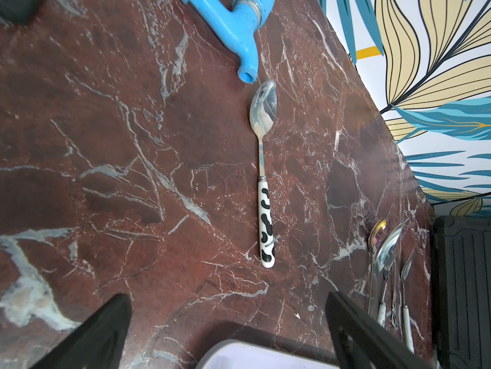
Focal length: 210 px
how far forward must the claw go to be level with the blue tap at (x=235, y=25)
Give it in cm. It's 17.2 centimeters.
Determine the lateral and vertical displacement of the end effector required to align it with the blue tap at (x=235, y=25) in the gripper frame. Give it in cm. The alignment correction needed for the blue tap at (x=235, y=25) in the gripper's own frame is 0.7 centimeters right and 12.4 centimeters up.
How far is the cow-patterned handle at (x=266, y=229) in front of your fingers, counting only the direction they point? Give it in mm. Something like 105 millimeters.
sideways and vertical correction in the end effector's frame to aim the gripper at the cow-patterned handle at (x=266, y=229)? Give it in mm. Move the gripper 39 millimeters right and 46 millimeters down.
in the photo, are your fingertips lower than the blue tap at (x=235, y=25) Yes.
